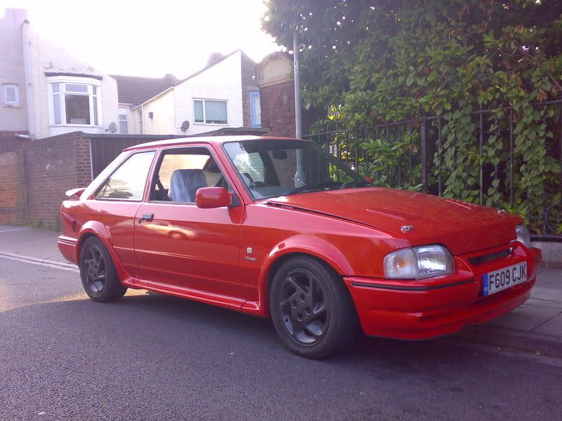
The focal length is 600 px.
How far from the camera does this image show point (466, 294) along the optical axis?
3764 millimetres

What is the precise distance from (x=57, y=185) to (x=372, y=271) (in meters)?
13.8

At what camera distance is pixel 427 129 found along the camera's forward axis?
8070 mm

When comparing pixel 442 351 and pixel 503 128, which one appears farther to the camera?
pixel 503 128

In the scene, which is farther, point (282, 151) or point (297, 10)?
point (297, 10)

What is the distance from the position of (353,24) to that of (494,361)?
20.1 ft

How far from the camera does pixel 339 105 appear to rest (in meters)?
9.42

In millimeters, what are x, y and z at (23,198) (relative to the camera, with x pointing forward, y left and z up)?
(18031, 7799, 372)

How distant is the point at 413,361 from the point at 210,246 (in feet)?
5.93

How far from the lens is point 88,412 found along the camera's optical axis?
3.45 meters

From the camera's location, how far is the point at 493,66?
24.8ft

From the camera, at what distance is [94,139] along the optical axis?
49.7ft

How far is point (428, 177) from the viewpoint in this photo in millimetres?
8133

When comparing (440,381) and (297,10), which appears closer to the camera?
(440,381)

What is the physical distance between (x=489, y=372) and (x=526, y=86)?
4.56 m

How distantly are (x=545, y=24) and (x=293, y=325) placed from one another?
562 cm

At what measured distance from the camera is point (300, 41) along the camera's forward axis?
9.50 m

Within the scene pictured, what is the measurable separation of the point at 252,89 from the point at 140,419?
29.4 m

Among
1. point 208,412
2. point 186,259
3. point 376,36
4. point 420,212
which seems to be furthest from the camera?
point 376,36

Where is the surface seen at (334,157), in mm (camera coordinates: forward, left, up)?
(5828, -519, 519)

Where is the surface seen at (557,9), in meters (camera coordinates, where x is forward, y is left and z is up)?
(7.68, -3.57, 2.60)

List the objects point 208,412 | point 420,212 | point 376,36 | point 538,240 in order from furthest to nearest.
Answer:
1. point 376,36
2. point 538,240
3. point 420,212
4. point 208,412

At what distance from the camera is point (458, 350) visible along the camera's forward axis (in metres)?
4.46
